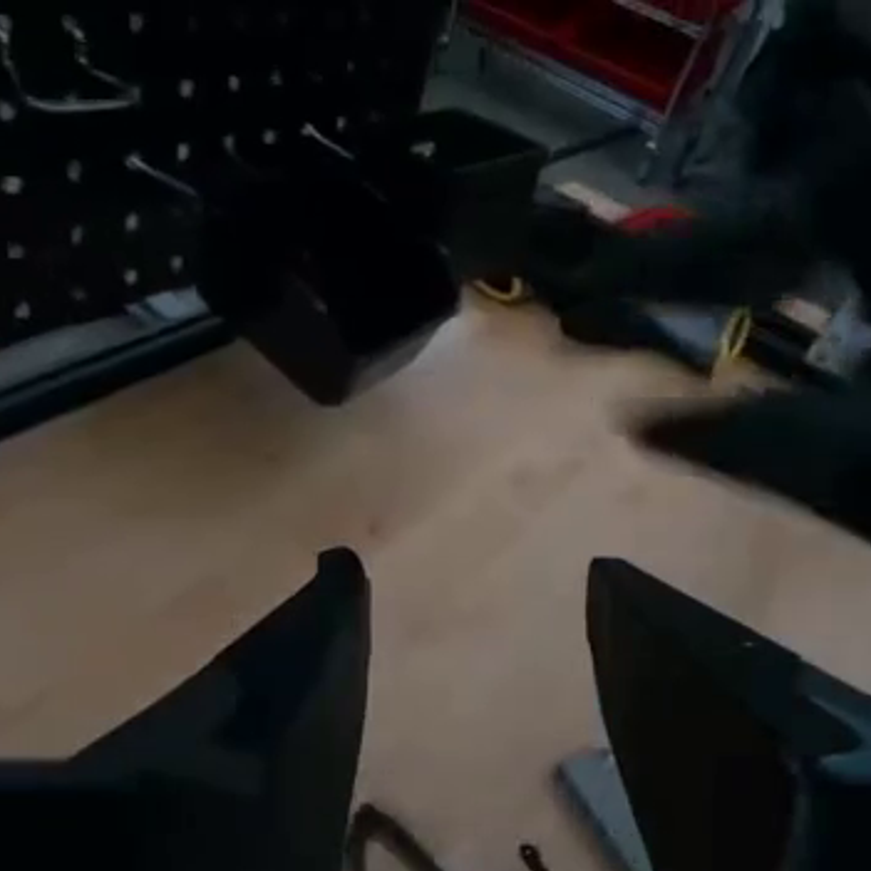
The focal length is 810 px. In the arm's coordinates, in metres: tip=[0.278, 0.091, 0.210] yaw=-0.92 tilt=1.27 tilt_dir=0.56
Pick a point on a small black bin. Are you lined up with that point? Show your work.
Small black bin: at (326, 281)
Where the gripper would land if lowered straight down: below the image
Gap right in the image ≈ -0.020 m
Gap up in the image ≈ 0.267 m
Image right, in the arm's axes = (cos(yaw), sin(yaw)) = (cos(-0.92), sin(-0.92)) = (0.606, -0.796)
Image up, in the arm's axes = (-sin(yaw), cos(yaw)) = (0.796, 0.606)
Move = gap right * image right + gap up * image up = -0.020 * (0.606, -0.796) + 0.267 * (0.796, 0.606) = (0.200, 0.178) m
Target = tip + move = (0.278, 0.091) + (0.200, 0.178) = (0.478, 0.269) m
Length of the move = sqrt(0.200^2 + 0.178^2) = 0.268 m
Lined up (within 0.02 m)? 0.268 >= 0.02, so no
